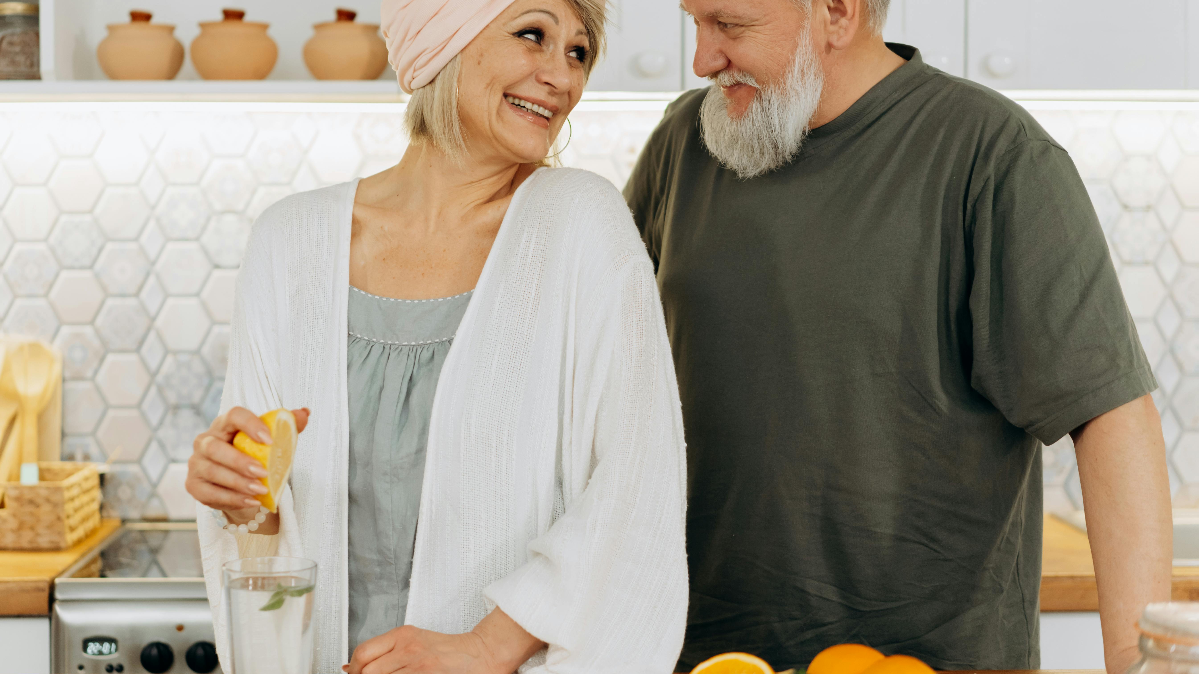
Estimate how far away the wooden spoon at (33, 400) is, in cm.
225.8
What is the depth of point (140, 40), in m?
2.04
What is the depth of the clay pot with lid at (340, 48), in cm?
204.9
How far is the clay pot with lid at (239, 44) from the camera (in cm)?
204.7
